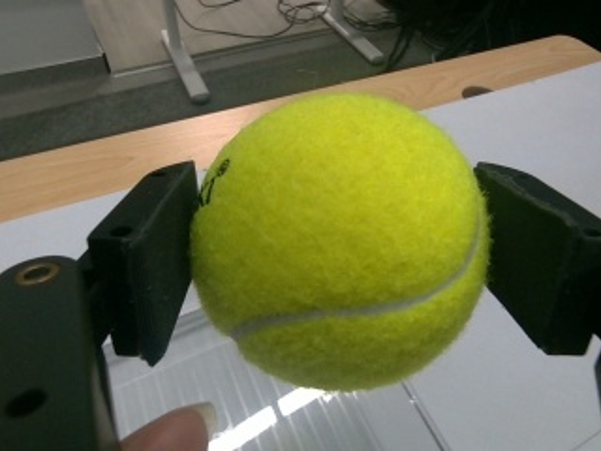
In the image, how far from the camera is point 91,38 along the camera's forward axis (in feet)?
5.26

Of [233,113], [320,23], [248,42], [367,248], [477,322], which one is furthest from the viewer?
[320,23]

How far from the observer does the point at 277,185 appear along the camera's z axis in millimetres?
83

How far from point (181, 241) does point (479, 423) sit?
0.22m

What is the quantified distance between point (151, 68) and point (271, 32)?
0.61m

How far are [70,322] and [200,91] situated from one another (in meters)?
1.59

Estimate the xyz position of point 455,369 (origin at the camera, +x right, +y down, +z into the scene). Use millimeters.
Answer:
(97, 90, 253)

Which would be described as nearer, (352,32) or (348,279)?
(348,279)

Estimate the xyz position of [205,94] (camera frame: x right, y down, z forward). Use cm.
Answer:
(-35.5, -48.9, 153.1)

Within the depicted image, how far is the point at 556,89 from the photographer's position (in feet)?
1.55

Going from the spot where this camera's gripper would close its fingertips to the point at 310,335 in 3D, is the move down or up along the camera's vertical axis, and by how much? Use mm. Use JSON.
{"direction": "down", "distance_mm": 27}

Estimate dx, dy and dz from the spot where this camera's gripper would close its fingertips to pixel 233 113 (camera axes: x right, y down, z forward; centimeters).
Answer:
(-7.9, -11.7, 33.7)

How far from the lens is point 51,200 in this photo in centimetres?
35.6

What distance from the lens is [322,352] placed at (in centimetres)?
8.3

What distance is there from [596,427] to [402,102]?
36.2 cm

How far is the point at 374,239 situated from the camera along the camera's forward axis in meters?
0.08

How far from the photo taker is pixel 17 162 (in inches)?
14.97

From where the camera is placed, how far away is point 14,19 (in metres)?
1.47

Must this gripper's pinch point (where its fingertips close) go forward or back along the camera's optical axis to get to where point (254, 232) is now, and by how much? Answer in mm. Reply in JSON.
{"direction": "back", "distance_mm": 23}

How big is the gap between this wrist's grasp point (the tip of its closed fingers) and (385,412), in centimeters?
17.4

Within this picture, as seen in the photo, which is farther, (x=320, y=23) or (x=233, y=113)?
(x=320, y=23)

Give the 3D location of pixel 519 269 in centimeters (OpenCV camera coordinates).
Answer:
(5.0, 1.0, 9.1)

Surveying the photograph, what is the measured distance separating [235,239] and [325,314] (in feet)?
0.08

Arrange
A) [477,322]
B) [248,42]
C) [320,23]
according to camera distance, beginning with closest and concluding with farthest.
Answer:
[477,322] < [248,42] < [320,23]

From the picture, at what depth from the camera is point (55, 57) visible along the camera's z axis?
62.78 inches

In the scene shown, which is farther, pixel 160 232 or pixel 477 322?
pixel 477 322

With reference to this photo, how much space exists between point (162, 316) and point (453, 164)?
0.07 meters
